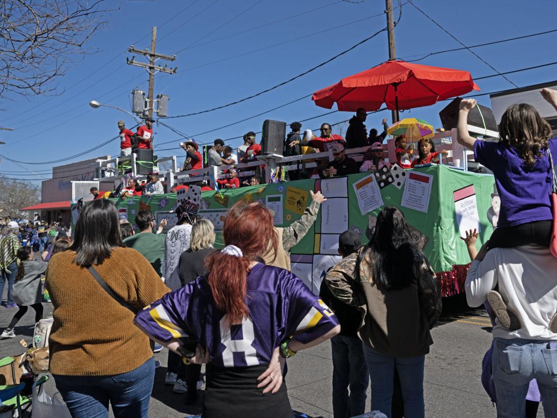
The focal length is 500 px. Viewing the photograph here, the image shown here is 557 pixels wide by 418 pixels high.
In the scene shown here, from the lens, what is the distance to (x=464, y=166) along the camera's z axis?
7.34m

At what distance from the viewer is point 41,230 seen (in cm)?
3109

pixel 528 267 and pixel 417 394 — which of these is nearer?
pixel 528 267

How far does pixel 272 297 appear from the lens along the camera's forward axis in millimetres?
2151

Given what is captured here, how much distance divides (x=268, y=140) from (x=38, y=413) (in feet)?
23.3

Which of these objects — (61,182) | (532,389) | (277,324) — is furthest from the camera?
(61,182)

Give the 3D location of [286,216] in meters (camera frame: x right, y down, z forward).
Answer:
(0.14, 0.14, 8.73)

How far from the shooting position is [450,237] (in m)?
6.73

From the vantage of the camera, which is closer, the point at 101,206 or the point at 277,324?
the point at 277,324

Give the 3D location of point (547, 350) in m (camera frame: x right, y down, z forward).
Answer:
(1.30, 0.68, 2.35)

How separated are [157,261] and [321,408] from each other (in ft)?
9.11

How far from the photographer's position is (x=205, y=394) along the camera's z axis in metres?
2.23

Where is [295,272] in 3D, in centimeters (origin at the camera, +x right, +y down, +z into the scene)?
(30, 110, 860)

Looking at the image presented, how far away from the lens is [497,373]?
2.48m

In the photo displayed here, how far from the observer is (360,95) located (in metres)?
9.66

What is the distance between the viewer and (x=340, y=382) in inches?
152

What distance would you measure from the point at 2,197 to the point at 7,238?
61.6 meters

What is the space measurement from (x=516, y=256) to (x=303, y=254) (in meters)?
6.04

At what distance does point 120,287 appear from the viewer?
285cm

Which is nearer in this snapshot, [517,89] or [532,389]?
[532,389]

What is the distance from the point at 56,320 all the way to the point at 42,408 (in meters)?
0.87

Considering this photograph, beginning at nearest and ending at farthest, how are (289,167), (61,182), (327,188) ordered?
(327,188), (289,167), (61,182)

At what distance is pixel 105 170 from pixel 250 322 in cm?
1640
